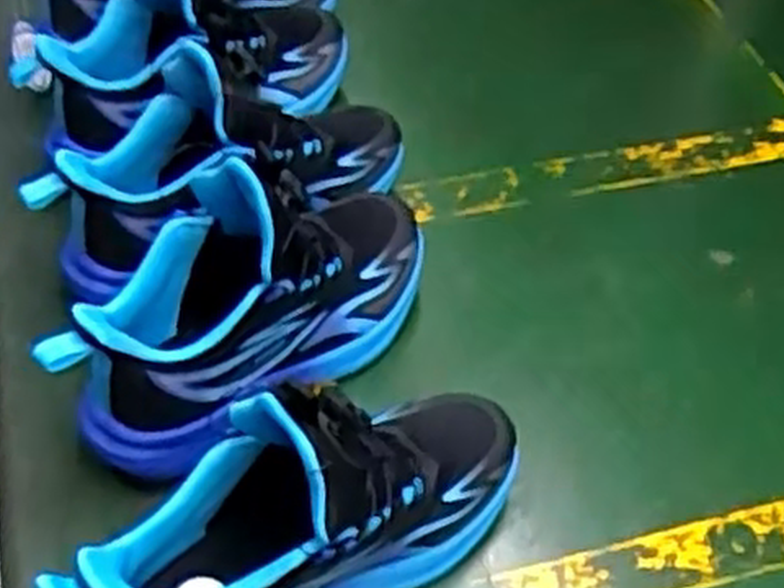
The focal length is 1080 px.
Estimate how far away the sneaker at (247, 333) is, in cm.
62.1
